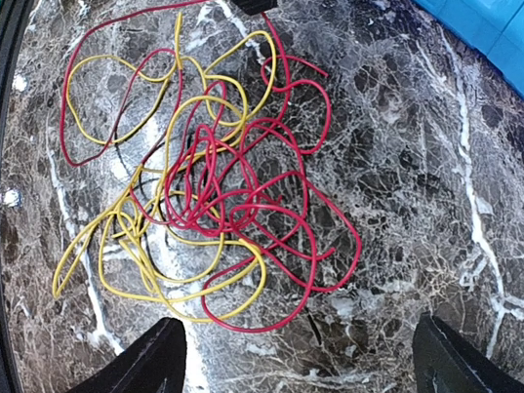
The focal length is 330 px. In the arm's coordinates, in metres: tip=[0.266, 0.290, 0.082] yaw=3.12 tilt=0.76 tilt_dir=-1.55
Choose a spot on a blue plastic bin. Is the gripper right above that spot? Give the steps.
Blue plastic bin: pixel (475, 4)
Where the gripper would land: (306, 311)
Gap right in the image: about 0.097 m
Gap up in the image: about 0.151 m
Image right, in the arm's axes = (cos(yaw), sin(yaw)) = (cos(3.12), sin(3.12)) = (-1.000, 0.022)
Image up, in the arm's axes = (-sin(yaw), cos(yaw)) = (-0.022, -1.000)
Move = gap right * image right + gap up * image up = 0.097 * (-1.000, 0.022) + 0.151 * (-0.022, -1.000) = (-0.100, -0.149) m
Target = tip + move = (0.266, 0.290) + (-0.100, -0.149) = (0.166, 0.141) m
Distance to move = sqrt((-0.100)^2 + (-0.149)^2) = 0.179 m
Lined up (within 0.02 m)? 0.179 >= 0.02, so no
